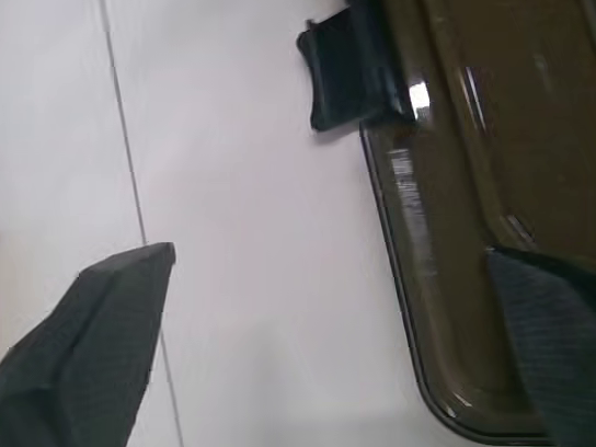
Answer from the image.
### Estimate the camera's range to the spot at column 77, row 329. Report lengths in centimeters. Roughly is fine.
6 centimeters

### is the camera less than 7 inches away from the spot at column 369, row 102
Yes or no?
Yes

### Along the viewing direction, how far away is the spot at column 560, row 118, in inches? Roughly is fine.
4 inches

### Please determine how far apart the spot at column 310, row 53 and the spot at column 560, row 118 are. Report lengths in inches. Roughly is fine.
3 inches

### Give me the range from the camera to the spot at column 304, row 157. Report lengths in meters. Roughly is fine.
0.14 meters

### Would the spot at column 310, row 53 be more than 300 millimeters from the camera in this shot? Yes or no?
No

